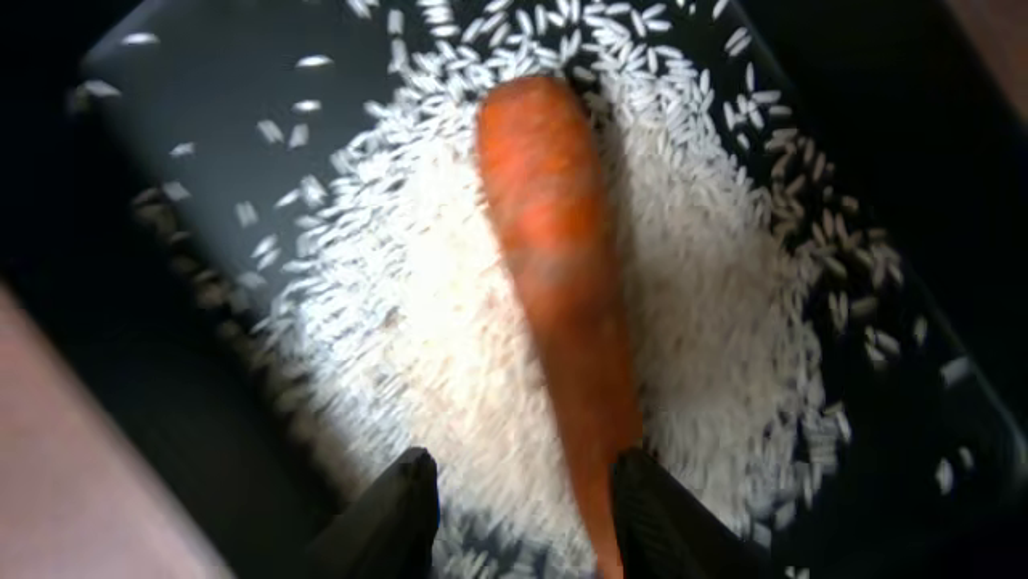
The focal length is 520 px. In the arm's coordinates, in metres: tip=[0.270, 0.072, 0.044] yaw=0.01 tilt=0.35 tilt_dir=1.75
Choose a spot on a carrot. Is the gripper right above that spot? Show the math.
Carrot: at (537, 151)
Going straight down, the gripper lands at: (525, 392)
Offset right in the image ≈ 0.003 m
Offset up in the image ≈ 0.061 m
Image right, in the arm's axes = (cos(yaw), sin(yaw)) = (cos(0.01), sin(0.01)) = (1.000, 0.010)
Image up, in the arm's axes = (-sin(yaw), cos(yaw)) = (-0.010, 1.000)
Move = offset right × image right + offset up × image up = 0.003 × (1.000, 0.010) + 0.061 × (-0.010, 1.000) = (0.002, 0.061) m
New position = tip + move = (0.270, 0.072) + (0.002, 0.061) = (0.272, 0.133) m
Length of the move = √(0.002² + 0.061²) = 0.061 m
Lined up (within 0.02 m)? 0.061 ≥ 0.02, so no
